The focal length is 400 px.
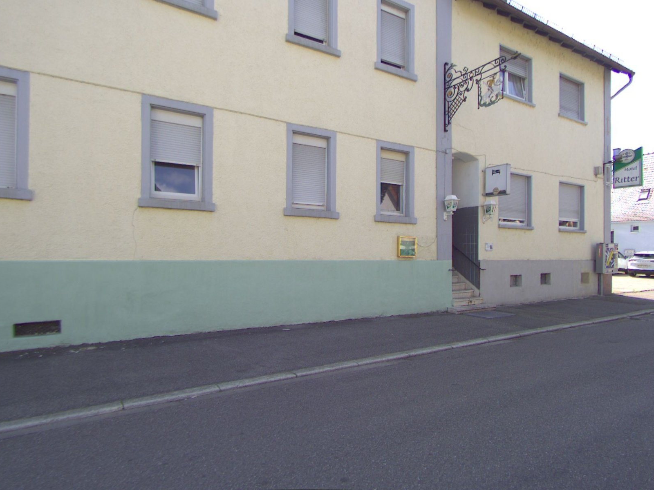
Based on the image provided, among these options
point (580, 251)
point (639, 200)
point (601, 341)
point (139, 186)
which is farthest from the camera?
point (639, 200)

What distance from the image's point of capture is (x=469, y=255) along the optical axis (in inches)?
451

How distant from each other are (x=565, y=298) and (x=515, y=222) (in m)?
2.80

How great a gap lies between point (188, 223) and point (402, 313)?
17.2ft

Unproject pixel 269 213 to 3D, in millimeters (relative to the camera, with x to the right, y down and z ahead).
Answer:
(-1125, -585, 7788)

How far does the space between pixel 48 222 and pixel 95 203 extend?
0.68 metres

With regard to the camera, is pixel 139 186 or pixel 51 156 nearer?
pixel 51 156

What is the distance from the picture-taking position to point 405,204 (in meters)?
9.88

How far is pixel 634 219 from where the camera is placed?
3075 cm

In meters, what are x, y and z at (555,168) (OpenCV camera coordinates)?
(7.52, -2.44, 13.60)

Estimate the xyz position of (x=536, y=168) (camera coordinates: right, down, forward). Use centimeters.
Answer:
(653, -231, 1290)

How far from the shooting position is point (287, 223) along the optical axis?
8005mm

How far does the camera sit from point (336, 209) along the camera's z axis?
8650 millimetres

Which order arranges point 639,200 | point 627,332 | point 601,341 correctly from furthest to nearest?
point 639,200 > point 627,332 > point 601,341

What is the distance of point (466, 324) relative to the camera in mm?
8367

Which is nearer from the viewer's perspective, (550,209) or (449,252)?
(449,252)

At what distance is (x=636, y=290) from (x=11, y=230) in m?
18.8

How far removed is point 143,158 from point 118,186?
1.97 feet

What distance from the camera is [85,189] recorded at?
6106mm

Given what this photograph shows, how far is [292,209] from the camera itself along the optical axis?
8.01m

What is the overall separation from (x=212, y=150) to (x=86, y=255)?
106 inches

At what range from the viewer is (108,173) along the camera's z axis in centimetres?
629
